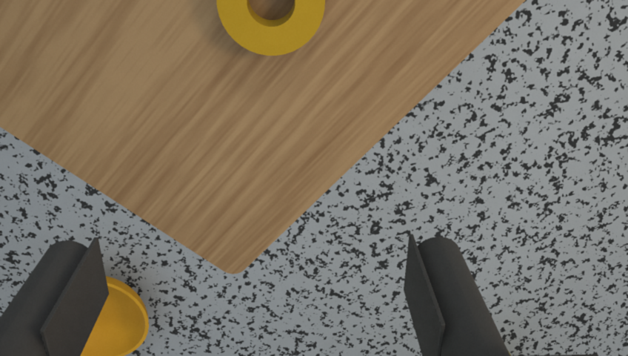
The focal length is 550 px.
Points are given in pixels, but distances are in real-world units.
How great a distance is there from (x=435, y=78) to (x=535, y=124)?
0.09 metres

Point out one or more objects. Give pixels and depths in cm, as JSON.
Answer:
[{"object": "bowl", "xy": [118, 322], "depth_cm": 51.3}]

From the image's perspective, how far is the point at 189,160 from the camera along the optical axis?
441 mm

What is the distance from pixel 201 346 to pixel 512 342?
0.31 metres

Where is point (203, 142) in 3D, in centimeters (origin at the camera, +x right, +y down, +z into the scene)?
(-8.7, -2.8, 43.4)

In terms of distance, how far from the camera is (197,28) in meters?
0.39

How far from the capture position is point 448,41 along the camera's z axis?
0.41 metres

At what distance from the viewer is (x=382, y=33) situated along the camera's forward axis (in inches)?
15.74

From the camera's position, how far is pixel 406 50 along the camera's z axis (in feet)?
1.33

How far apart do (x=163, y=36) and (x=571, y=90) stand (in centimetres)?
31.0

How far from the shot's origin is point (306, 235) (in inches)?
18.99

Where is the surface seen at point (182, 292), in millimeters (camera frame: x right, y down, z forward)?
(-120, 104, 506)

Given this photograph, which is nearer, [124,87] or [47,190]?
[124,87]

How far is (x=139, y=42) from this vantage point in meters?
0.39

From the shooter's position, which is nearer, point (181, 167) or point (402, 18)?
point (402, 18)

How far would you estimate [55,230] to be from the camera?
467mm

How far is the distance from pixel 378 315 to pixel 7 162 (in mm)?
348

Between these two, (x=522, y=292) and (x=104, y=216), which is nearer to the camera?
(x=104, y=216)
